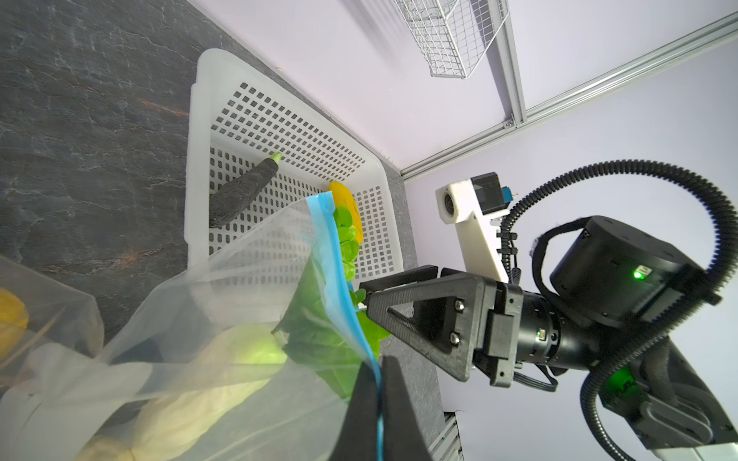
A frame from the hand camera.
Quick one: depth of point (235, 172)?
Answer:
36.3 centimeters
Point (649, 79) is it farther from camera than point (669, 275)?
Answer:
yes
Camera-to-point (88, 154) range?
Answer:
24.2 centimeters
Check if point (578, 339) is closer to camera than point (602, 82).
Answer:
yes
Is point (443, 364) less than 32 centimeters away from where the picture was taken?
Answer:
yes
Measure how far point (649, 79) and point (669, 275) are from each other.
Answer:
78.2 centimeters
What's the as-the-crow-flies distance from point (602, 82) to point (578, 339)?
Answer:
77.0 centimeters
